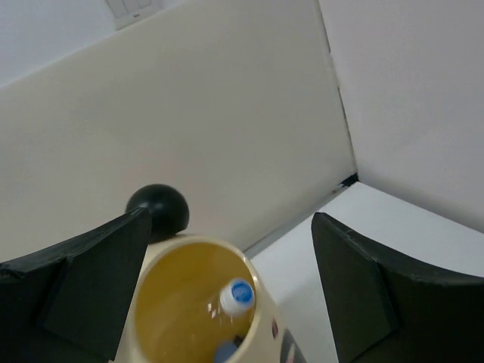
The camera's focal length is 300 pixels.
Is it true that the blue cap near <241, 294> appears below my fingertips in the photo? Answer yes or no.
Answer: yes
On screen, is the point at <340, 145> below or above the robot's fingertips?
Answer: above
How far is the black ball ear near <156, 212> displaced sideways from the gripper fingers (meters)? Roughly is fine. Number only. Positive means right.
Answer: -0.08
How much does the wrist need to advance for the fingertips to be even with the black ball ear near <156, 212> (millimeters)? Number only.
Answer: 93
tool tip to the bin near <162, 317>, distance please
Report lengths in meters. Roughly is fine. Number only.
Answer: 0.21
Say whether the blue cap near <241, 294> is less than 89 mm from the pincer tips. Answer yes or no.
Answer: no
